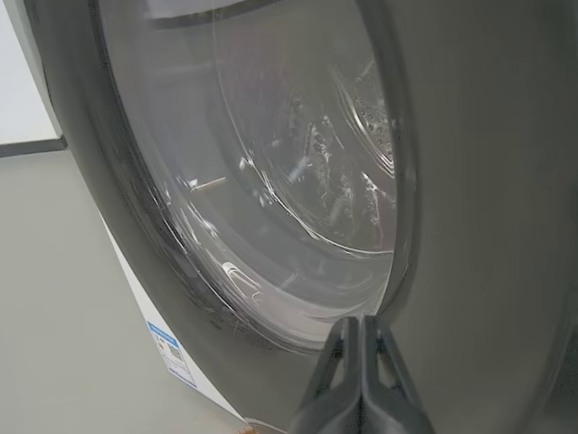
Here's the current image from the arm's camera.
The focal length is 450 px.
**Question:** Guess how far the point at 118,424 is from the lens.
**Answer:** 701 millimeters.

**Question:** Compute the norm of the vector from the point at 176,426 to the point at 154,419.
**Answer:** 42 millimeters.

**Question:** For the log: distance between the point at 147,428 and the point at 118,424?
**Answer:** 52 millimeters.

